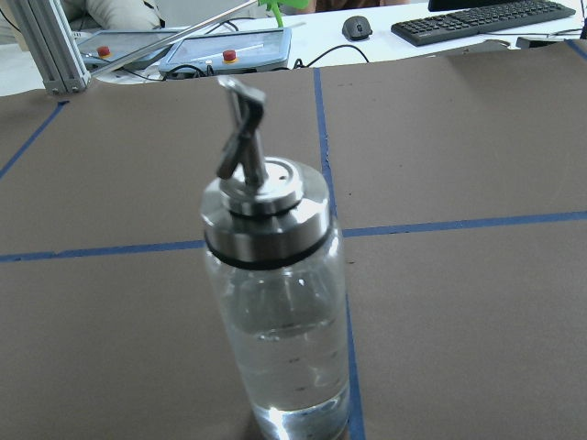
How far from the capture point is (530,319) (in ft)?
0.99

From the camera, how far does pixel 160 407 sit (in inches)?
10.86

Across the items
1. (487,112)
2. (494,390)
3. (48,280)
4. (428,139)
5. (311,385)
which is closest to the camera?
(311,385)

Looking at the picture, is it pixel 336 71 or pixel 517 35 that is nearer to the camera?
pixel 336 71

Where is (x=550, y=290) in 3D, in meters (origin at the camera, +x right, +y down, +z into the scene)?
(0.194, 0.054, 0.320)

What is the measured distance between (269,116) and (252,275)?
17.52 inches

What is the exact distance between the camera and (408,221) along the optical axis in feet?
1.29

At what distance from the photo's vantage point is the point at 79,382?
294 mm

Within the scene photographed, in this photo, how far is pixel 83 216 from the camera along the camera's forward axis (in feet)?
1.44

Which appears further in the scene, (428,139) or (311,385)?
(428,139)

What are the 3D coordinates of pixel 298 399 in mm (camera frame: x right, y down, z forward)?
(2, 89, 208)

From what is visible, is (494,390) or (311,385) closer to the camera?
(311,385)

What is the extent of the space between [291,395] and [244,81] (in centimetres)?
56.6

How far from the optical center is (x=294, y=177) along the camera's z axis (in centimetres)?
16.1

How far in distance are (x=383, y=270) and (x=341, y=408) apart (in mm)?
136

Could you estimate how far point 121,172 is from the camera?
49.9cm

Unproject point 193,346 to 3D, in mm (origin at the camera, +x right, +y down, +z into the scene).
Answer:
(-74, 94, 309)

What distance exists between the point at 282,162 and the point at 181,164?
0.36 metres

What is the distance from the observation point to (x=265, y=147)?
514 mm

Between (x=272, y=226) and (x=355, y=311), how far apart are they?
0.630 ft

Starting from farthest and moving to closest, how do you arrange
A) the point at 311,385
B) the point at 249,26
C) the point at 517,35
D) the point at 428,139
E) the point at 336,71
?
the point at 249,26 > the point at 517,35 > the point at 336,71 > the point at 428,139 > the point at 311,385

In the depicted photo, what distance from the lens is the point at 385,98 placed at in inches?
23.05

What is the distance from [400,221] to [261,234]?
26.9 cm
